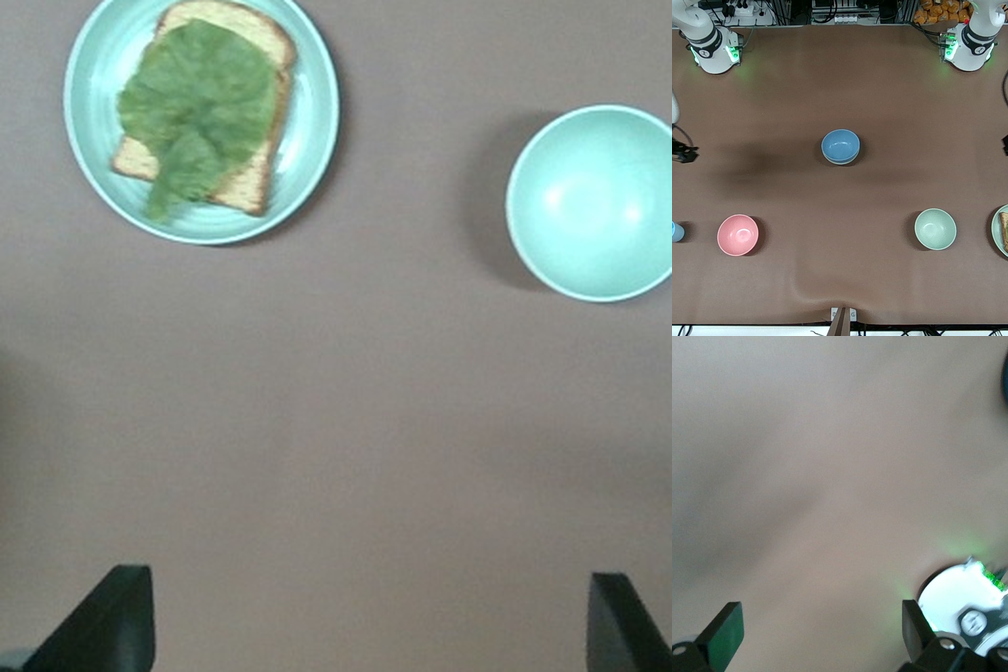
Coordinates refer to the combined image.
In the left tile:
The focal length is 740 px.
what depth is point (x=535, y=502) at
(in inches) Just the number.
23.0
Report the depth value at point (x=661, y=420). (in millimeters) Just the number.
563
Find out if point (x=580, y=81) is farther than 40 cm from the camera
yes
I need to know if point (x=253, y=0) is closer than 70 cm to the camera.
yes
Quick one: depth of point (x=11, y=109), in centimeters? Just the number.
59.1
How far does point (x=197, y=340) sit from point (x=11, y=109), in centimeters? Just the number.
22.4
